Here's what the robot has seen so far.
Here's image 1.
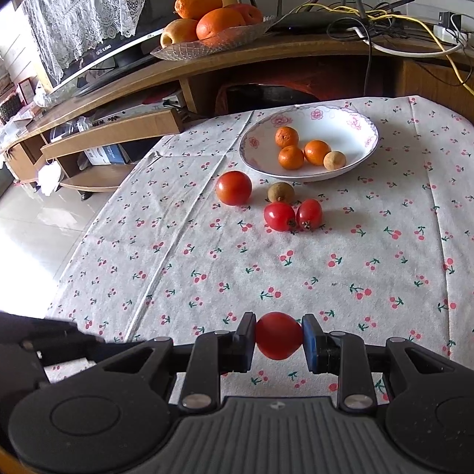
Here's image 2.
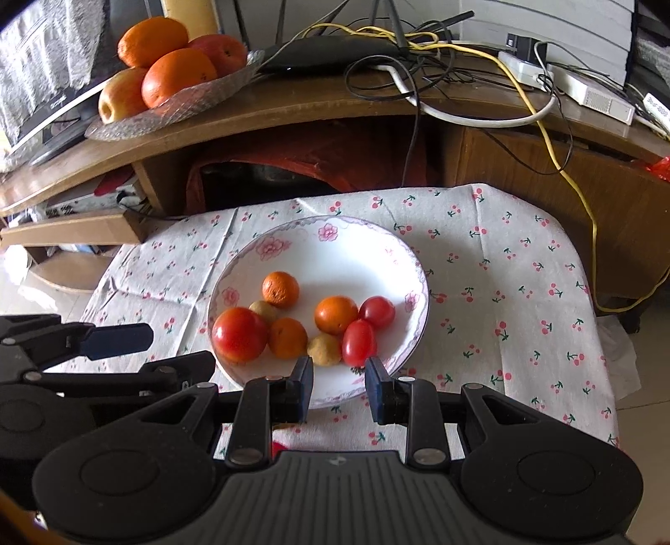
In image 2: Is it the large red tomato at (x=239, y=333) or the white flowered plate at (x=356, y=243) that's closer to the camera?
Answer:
Between the large red tomato at (x=239, y=333) and the white flowered plate at (x=356, y=243), the lens is nearest to the large red tomato.
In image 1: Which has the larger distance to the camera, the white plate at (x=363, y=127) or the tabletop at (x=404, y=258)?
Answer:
When the white plate at (x=363, y=127) and the tabletop at (x=404, y=258) are compared by camera distance, the farther is the white plate.
